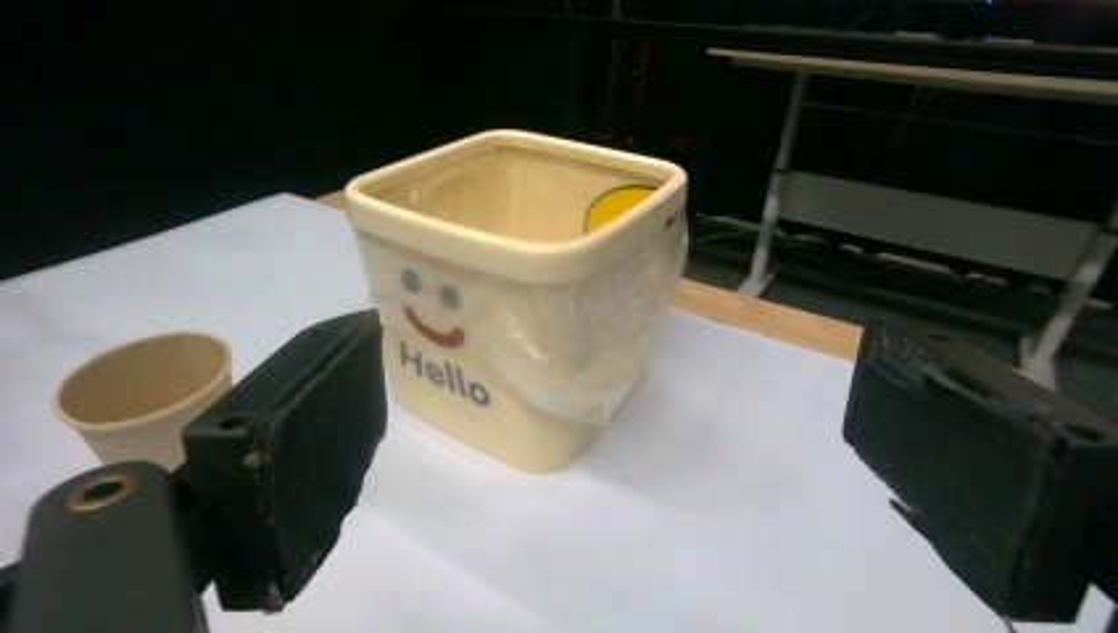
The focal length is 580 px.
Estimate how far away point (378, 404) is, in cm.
9.5
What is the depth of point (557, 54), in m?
1.871
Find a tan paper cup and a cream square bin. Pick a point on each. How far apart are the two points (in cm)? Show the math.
Tan paper cup: at (138, 391), depth ≈ 29.6 cm
Cream square bin: at (520, 291), depth ≈ 26.5 cm
Gap in the image plane ≈ 20.8 cm
Depth gap = 29.6 - 26.5 = 3.1 cm
Total distance = sqrt(gap in the image plane^2 + depth gap^2) = sqrt(20.8^2 + 3.1^2) = 21.0 cm
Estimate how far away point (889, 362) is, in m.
0.076
